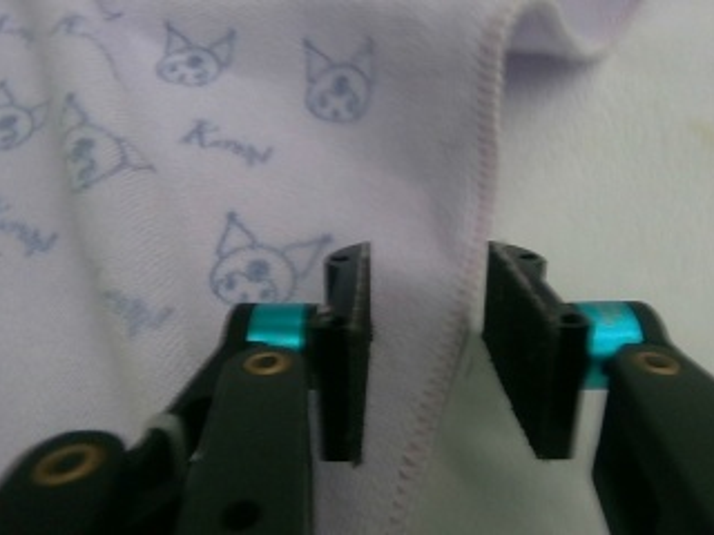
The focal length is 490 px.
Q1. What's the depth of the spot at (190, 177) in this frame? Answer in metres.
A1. It's 0.127 m away.

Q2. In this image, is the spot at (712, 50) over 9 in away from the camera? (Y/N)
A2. N

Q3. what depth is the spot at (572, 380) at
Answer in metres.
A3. Looks like 0.070 m.

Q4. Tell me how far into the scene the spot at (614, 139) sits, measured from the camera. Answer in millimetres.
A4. Maybe 134 mm.

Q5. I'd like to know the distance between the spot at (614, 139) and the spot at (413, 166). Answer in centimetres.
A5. It's about 6.3 cm.

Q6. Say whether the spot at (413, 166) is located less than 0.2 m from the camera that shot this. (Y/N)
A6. Y

